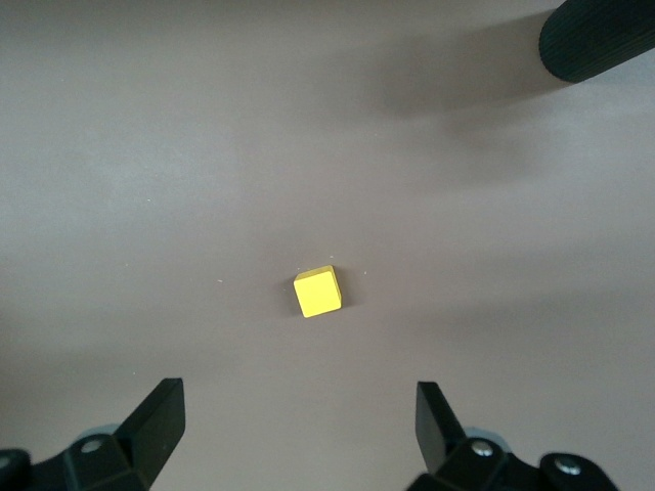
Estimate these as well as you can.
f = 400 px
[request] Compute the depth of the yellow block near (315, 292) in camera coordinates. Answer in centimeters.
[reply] The depth is 48.8 cm.
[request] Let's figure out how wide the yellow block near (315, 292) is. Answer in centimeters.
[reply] Probably around 5.3 cm.
